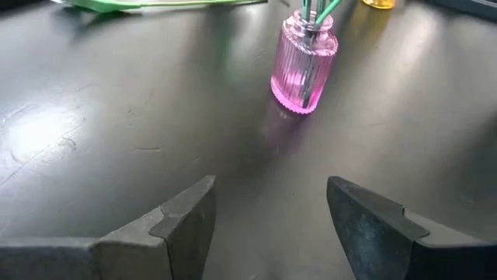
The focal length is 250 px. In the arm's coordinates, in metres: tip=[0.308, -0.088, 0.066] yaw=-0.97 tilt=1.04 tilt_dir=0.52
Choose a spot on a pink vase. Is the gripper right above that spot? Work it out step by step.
Pink vase: at (304, 64)
Going straight down, the gripper lands at: (250, 242)
Offset right in the picture ≈ 0.035 m
Offset up in the picture ≈ 0.126 m
Picture right, in the arm's axes = (cos(yaw), sin(yaw)) = (cos(-0.97), sin(-0.97)) = (0.565, -0.825)
Picture up, in the arm's axes = (-sin(yaw), cos(yaw)) = (0.825, 0.565)
Move = offset right * picture right + offset up * picture up = 0.035 * (0.565, -0.825) + 0.126 * (0.825, 0.565) = (0.124, 0.042) m
Goal = tip + move = (0.308, -0.088) + (0.124, 0.042) = (0.432, -0.046) m
Distance to move = sqrt(0.124^2 + 0.042^2) = 0.131 m
Lined up (within 0.02 m)? 0.131 >= 0.02, so no
